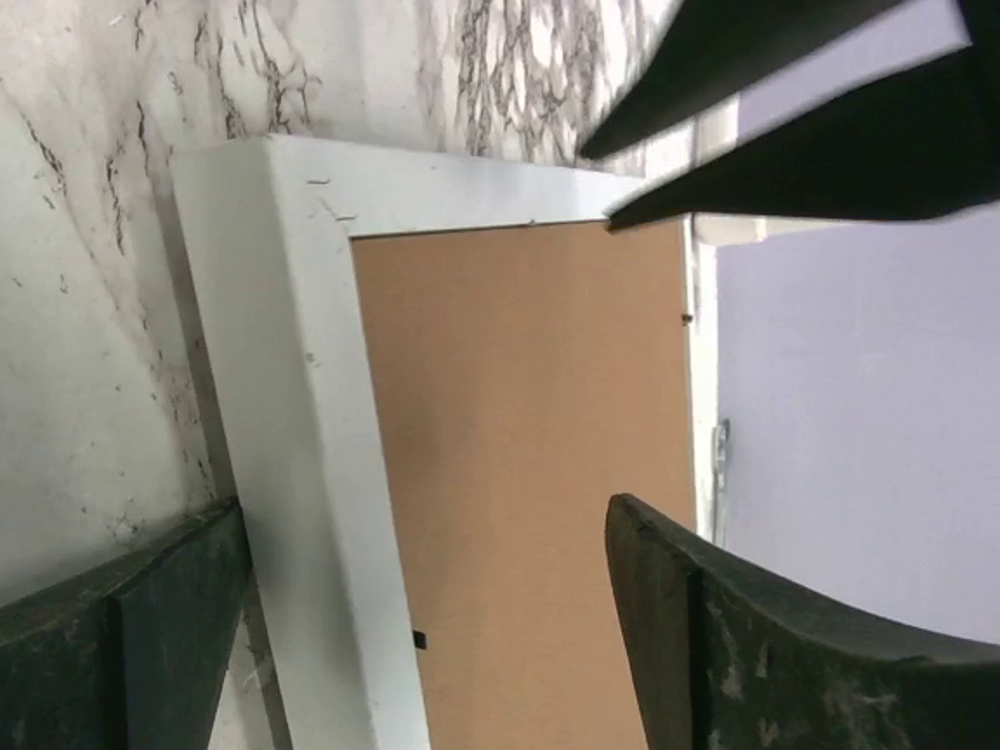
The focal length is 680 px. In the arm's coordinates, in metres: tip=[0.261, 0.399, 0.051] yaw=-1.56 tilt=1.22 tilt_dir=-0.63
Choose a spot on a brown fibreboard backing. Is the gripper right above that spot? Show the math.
Brown fibreboard backing: pixel (526, 348)
Where the gripper would land: (392, 508)
Error right in the picture ~ 0.086 m
Error up in the picture ~ 0.043 m
Picture right, in the arm's axes = (cos(yaw), sin(yaw)) = (cos(-1.56), sin(-1.56)) = (0.011, -1.000)
Picture up, in the arm's axes = (-sin(yaw), cos(yaw)) = (1.000, 0.011)
Move = error right * picture right + error up * picture up = 0.086 * (0.011, -1.000) + 0.043 * (1.000, 0.011) = (0.044, -0.086) m
New position = tip + move = (0.261, 0.399) + (0.044, -0.086) = (0.305, 0.313) m
Distance to move = sqrt(0.044**2 + (-0.086)**2) = 0.097 m
Lined up (within 0.02 m)? 0.097 >= 0.02, so no
